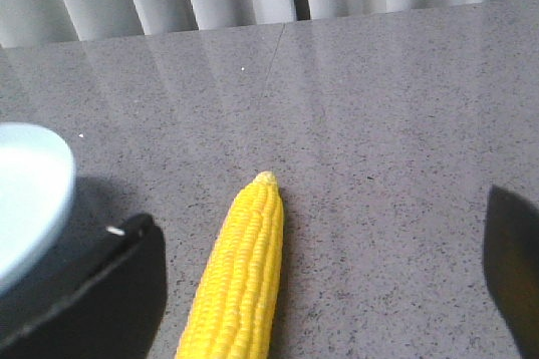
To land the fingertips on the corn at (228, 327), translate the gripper two inches left, five inches down and four inches forward.
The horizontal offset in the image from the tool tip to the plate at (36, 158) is ten inches left.
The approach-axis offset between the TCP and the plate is twelve inches.
